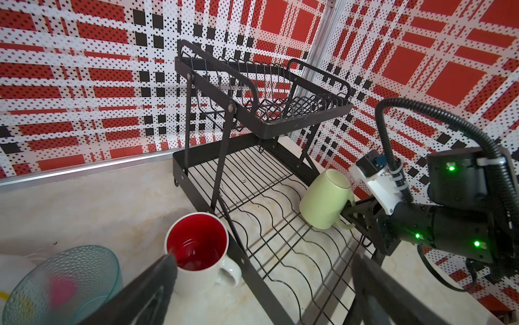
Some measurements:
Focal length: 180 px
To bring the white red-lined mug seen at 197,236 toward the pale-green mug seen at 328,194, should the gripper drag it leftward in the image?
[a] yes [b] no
b
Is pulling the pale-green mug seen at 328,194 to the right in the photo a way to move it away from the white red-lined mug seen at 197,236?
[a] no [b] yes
b
